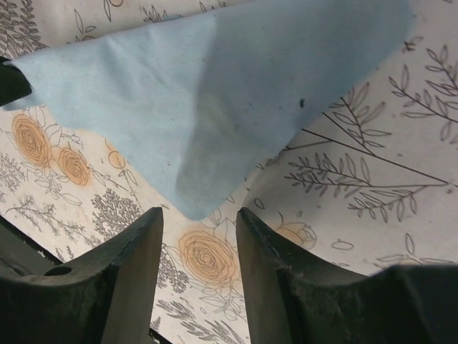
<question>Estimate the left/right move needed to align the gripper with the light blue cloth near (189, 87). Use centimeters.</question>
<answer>left: 0.4 cm</answer>
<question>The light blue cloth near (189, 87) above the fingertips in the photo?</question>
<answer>yes</answer>
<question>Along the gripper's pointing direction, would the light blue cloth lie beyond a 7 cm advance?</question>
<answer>no</answer>
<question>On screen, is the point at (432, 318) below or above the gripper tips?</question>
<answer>below</answer>
